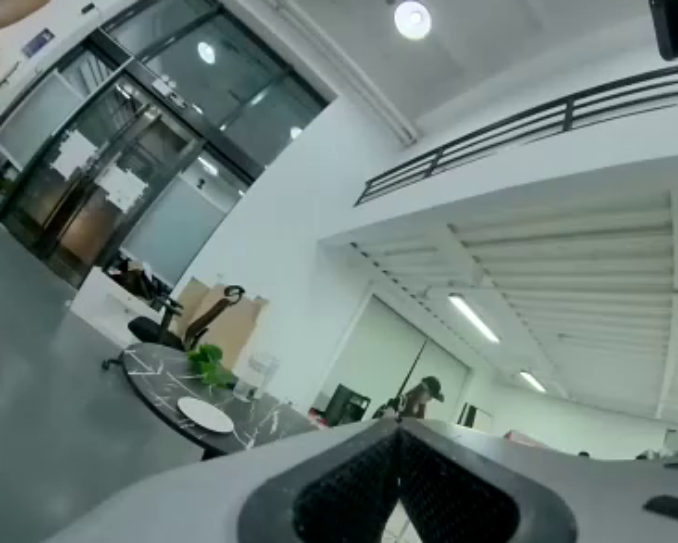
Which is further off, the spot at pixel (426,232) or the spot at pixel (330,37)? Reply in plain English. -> The spot at pixel (330,37) is the farther one.
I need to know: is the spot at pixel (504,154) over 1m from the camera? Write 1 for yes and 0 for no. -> 1
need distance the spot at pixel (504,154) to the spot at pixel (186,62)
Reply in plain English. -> It's about 4.79m.
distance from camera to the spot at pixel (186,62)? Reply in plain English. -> The camera is 3.70m from the spot at pixel (186,62).
